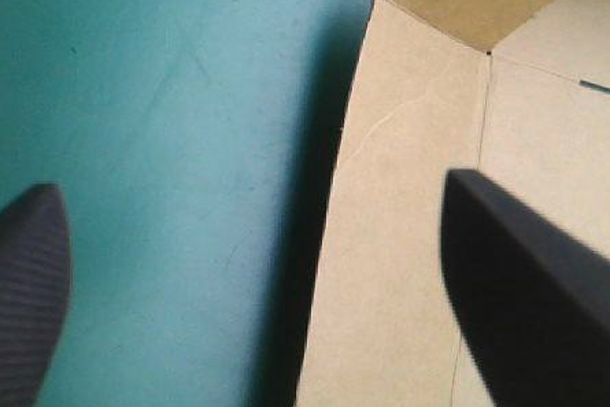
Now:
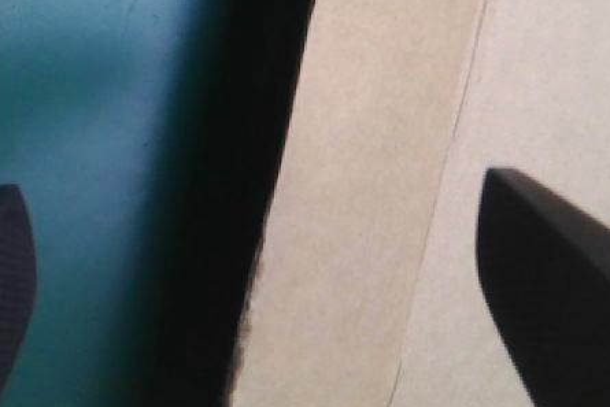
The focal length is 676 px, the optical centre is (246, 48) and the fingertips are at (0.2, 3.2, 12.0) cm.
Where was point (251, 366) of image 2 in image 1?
out of view
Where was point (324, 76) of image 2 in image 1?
[331, 298]
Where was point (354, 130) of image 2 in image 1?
[359, 336]
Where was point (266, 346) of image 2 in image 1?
out of view
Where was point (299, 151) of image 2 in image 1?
[316, 345]
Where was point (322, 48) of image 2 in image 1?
[328, 282]
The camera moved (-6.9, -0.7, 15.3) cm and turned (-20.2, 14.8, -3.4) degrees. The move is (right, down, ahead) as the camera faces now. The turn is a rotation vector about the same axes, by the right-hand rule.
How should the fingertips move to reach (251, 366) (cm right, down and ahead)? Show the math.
Match in image 1: out of view, so can't triangulate
Depth by eye ≈ 17.0 cm
Right of the camera = (x − centre x) × depth / focal length = (251 − 246) × 17.0 / 676 = 0.1 cm
Down from the camera = (y − centre y) × depth / focal length = (366 − 48) × 17.0 / 676 = 8.0 cm
From the fingertips = (right, down, depth) − fingertips = (0.1, 8.0, 17.0) − (0.2, 3.2, 12.0) = (-0.1, 4.8, 5.0) cm
Between the fingers? no
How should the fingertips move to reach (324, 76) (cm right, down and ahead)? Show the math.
Match in image 1: (331, 298)
Lens distortion: small
Without the rotation = (331, 298) rotated by (20.2, -14.8, 3.4) degrees = (147, 48)
Parallax in x = 147 − 324 = -177 px
Pixels from centre = 147 − 246 = -99 px
Depth = (focal length × move right − pixels from centre × move ahead) / parallax = (676 × (-6.9) − (-99) × 15.3) / (-177) = (-4664.4 − (-1514.7)) / (-177) = -3149.7 / (-177) = 17.8 cm
Right of the camera = (x − centre x) × depth / focal length = (324 − 246) × 17.8 / 676 = 2.1 cm
Down from the camera = (y − centre y) × depth / focal length = (76 − 48) × 17.8 / 676 = 0.7 cm
From the fingertips = (right, down, depth) − fingertips = (2.1, 0.7, 17.8) − (0.2, 3.2, 12.0) = (1.9, -2.5, 5.8) cm
Between the fingers? no
